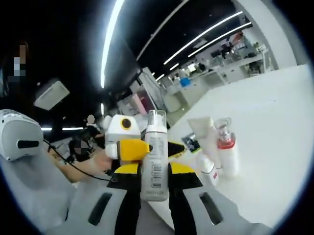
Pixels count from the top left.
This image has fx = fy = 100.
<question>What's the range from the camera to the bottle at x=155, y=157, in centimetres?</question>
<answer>~10.8 centimetres</answer>
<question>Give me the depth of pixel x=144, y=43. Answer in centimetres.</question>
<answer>~280.3 centimetres</answer>
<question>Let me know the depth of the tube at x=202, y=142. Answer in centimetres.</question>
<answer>~21.6 centimetres</answer>
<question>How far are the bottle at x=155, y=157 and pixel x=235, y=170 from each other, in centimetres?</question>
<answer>~22.5 centimetres</answer>
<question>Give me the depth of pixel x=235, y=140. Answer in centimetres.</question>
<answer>~16.0 centimetres</answer>
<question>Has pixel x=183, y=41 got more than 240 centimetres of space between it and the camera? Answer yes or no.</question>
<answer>yes</answer>
